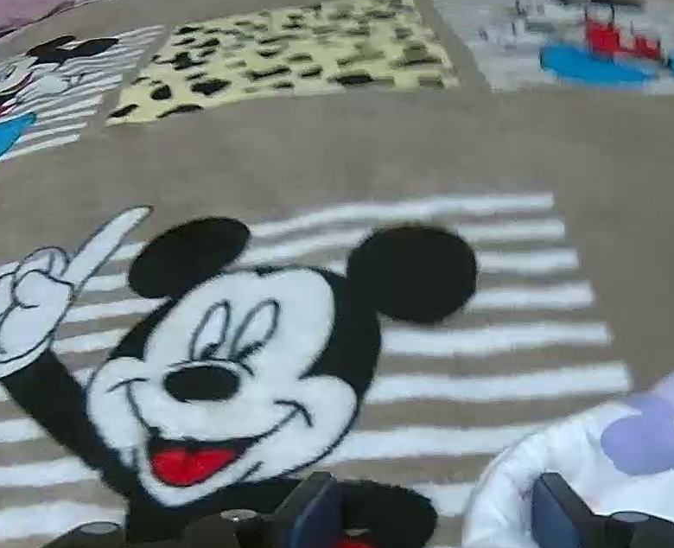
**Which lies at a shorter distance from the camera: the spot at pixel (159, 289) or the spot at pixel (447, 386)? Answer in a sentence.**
The closer one is the spot at pixel (447, 386).

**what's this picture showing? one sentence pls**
A brown blanket with a Mickey Mouse design and white stripes is spread out, with dark gripper fingers at the bottom edge and a white padded item with a purple patch at lower right.

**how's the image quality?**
a bit soft and grainy, evenly lit

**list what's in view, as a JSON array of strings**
["brown Mickey Mouse blanket", "white padded item with purple patch", "dark gripper fingers"]

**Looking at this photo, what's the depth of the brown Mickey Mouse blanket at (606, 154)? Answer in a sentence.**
The brown Mickey Mouse blanket at (606, 154) sits about 33.4 centimeters away.

